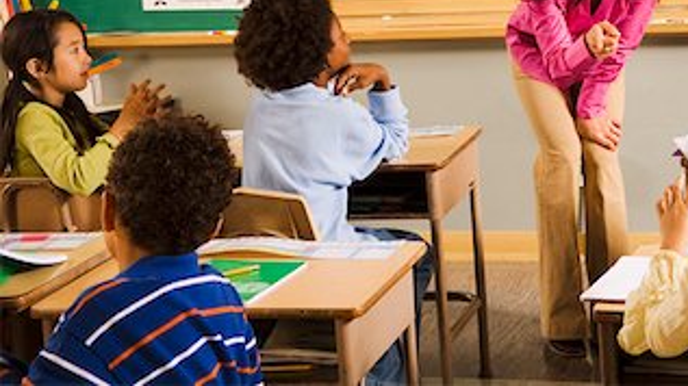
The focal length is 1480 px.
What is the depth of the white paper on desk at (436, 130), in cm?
409.8
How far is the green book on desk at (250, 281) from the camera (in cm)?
270.1
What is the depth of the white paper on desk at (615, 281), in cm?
264.5
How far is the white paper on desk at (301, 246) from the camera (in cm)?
285.2
